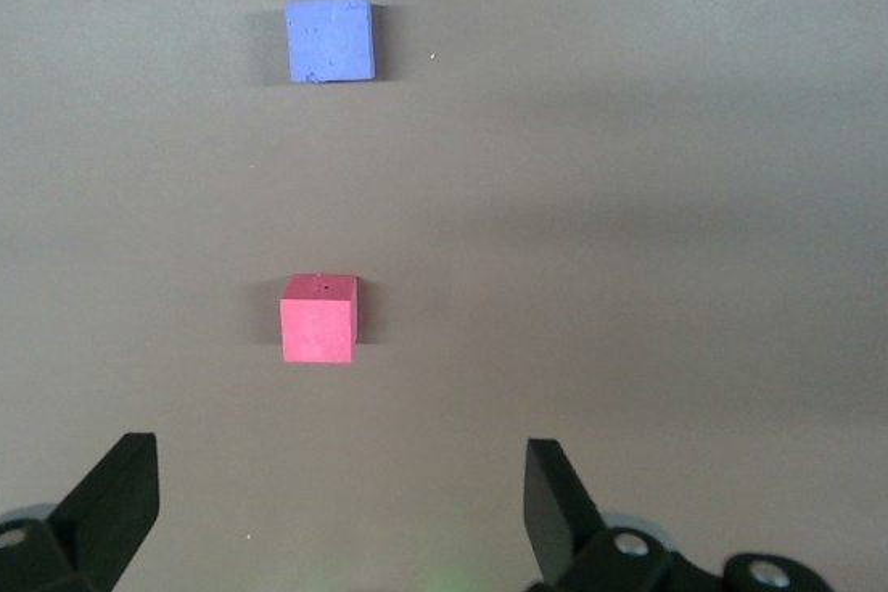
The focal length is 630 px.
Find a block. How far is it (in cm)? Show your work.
Pixel: (328, 29)
Opposite edges: (288, 42), (372, 37)
Size in pixels = √((372 − 288)² + (42 − 37)²) = 84 px
Real size ≈ 6.3 cm
Depth = focal length × real size / size in pixels = 630 × 6.3 / 84 = 47.2 cm
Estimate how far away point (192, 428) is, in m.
0.638
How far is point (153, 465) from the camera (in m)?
0.151
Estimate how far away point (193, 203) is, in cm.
56.8
